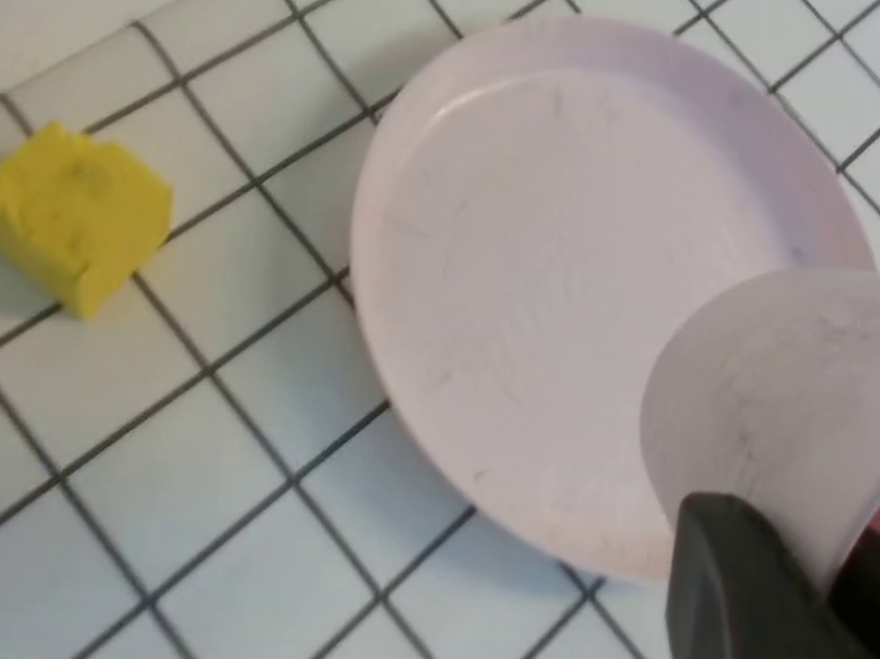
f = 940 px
### Please tell me the depth of the yellow foam cube near (72, 216) as seen from the camera. In mm, please.
251 mm

### Exceeds 20 mm in width: the yellow foam cube near (72, 216)?
yes

